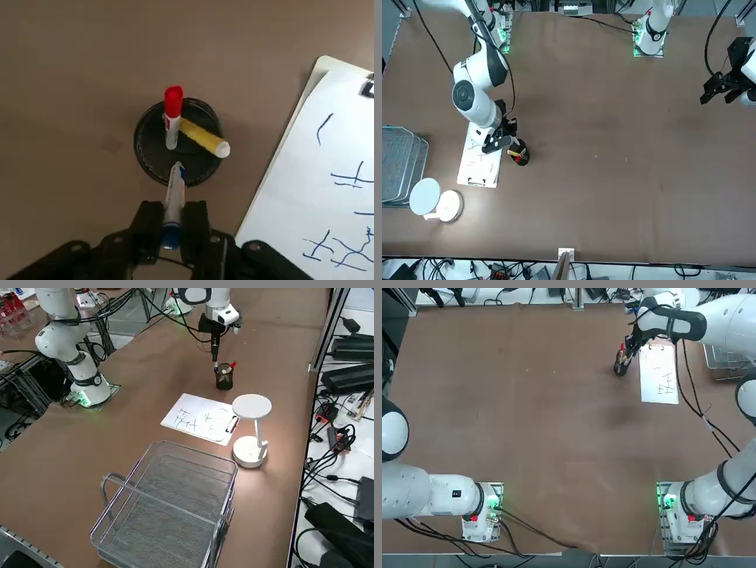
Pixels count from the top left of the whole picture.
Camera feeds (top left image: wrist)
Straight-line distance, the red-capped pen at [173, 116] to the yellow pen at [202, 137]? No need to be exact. 3 centimetres
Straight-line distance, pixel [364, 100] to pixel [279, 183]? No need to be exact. 15 centimetres
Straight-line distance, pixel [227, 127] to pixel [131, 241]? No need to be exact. 23 centimetres
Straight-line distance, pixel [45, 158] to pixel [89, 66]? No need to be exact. 16 centimetres
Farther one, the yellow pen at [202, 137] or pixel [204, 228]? the yellow pen at [202, 137]
